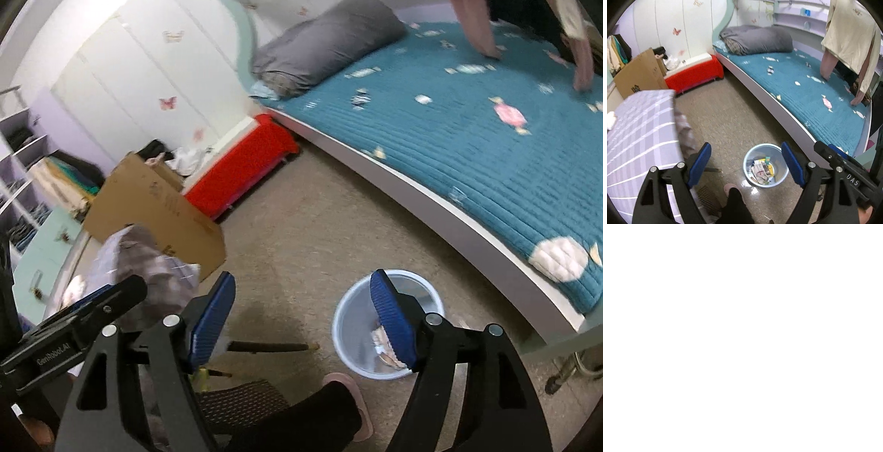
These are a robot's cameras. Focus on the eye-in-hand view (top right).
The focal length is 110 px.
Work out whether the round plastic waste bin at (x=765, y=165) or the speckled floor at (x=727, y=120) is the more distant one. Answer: the speckled floor
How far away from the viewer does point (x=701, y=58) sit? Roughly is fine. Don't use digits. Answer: one thousand one hundred eighty-eight millimetres
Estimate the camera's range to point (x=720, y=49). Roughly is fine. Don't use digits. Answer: one thousand two hundred eleven millimetres
